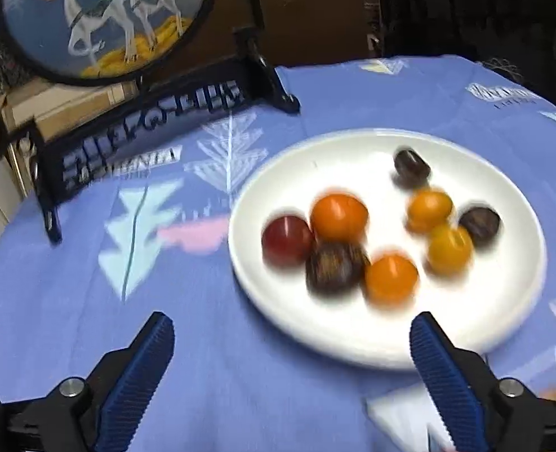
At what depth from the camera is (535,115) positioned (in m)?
0.392

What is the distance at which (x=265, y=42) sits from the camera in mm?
1079

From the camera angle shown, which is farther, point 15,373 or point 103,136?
point 103,136

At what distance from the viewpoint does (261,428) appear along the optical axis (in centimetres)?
18.6

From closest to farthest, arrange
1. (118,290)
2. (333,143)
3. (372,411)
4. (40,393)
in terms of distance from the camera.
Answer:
(372,411) < (40,393) < (118,290) < (333,143)

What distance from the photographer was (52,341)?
0.822ft

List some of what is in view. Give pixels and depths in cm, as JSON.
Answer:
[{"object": "dark red plum", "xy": [285, 239], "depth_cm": 24.6}, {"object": "worktop", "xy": [193, 418], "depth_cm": 19.5}, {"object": "round white plate", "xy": [374, 334], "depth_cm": 21.5}]

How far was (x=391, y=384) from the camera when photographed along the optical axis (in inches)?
7.65

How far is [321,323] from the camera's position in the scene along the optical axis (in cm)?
22.5

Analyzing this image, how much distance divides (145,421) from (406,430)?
0.168 m

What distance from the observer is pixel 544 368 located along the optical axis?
17.1 centimetres

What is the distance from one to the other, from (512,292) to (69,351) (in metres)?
0.353

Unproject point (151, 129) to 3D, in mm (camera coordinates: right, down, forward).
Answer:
(-179, -135, 452)

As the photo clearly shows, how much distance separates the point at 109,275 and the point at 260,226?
156mm

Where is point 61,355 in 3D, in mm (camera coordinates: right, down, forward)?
(-186, 110, 239)

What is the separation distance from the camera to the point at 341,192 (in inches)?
10.35

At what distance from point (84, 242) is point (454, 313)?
1.212ft

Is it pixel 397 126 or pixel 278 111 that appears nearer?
pixel 397 126
